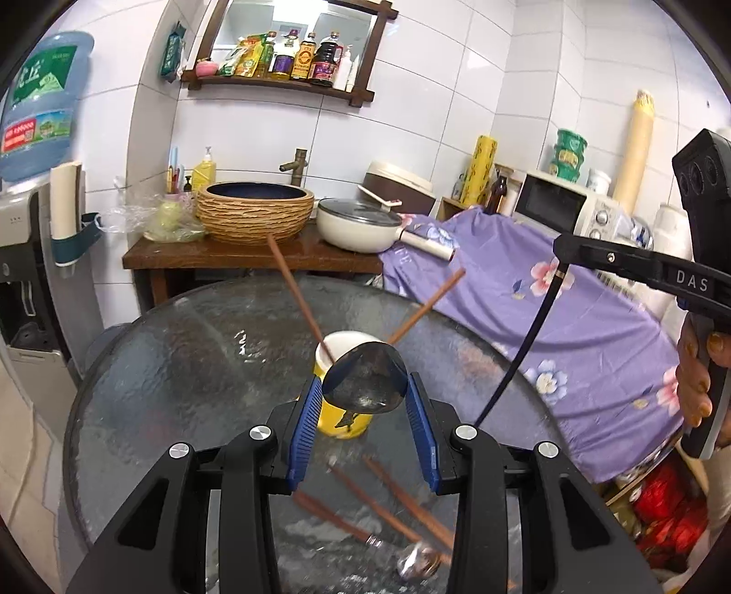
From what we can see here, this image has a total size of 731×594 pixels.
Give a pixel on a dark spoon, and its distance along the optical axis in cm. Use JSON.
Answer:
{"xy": [366, 378], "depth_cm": 12.8}

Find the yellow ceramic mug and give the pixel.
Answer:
(337,414)

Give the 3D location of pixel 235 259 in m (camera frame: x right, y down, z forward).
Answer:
(-0.349, -0.129, 0.693)

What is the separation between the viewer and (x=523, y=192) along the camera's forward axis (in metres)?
0.985

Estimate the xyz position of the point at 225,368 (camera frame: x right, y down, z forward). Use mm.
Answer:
(-206, 89, 368)

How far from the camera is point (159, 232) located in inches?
23.88

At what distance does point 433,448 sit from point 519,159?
1.427 meters

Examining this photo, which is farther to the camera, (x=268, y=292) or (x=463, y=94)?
(x=463, y=94)

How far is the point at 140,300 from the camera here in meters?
0.696

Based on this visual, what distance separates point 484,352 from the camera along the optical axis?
0.556 meters

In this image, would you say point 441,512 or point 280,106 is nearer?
point 441,512

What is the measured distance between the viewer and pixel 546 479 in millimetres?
52

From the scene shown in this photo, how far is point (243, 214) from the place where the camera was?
67.2 cm

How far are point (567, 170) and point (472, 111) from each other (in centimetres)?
59.5

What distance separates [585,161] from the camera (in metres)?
0.798

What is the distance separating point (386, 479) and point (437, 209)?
135.4 centimetres

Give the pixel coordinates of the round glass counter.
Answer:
[192,366]

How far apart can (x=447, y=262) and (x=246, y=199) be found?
0.628 metres

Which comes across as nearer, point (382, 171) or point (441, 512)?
point (441, 512)

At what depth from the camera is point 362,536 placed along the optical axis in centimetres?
21.3

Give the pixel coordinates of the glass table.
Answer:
(160, 366)

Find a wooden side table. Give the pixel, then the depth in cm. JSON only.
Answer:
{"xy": [192, 256], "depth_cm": 64.2}
